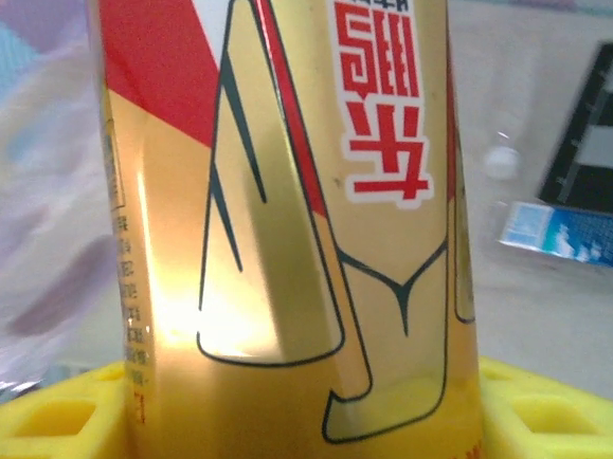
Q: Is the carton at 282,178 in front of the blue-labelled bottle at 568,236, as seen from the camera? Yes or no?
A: Yes
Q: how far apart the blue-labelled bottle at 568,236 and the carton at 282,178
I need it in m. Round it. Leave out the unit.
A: 0.33
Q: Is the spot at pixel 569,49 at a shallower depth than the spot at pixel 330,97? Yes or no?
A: No
